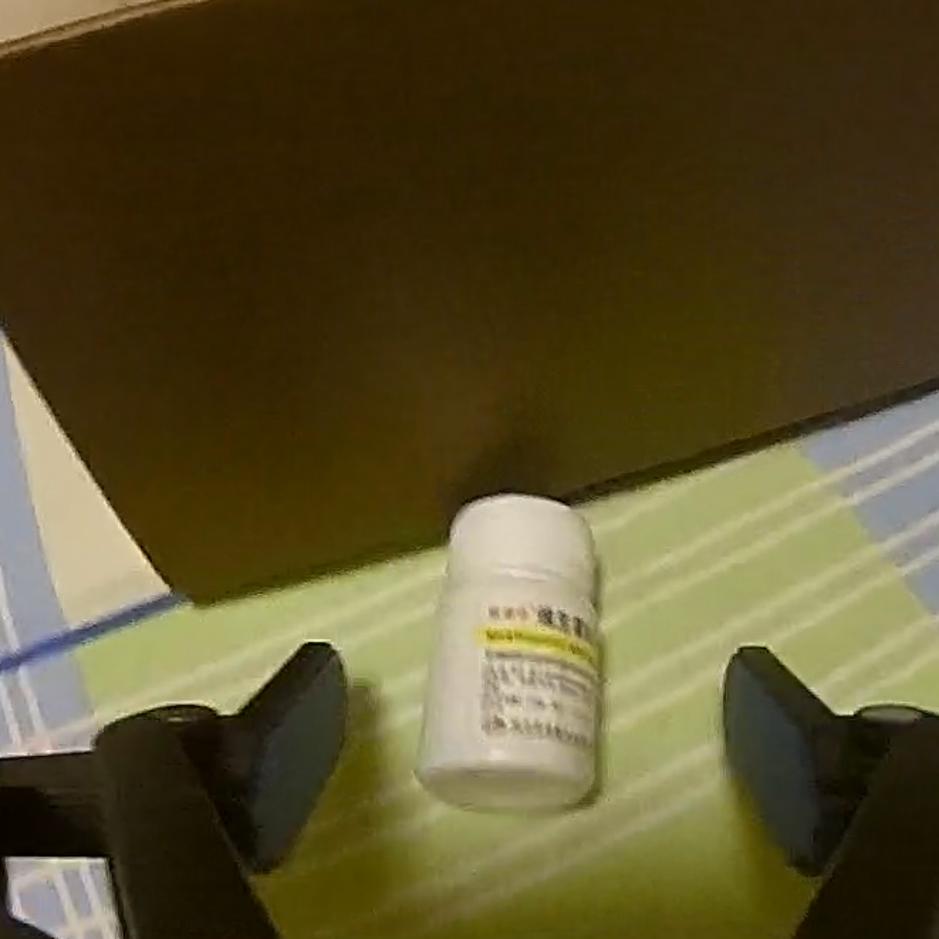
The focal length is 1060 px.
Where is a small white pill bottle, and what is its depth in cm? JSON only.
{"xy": [514, 682], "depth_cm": 15.4}
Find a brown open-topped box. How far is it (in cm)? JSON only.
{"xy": [333, 252], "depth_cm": 12.4}
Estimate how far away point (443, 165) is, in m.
0.118
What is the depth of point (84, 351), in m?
0.123
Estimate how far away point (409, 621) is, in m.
0.186
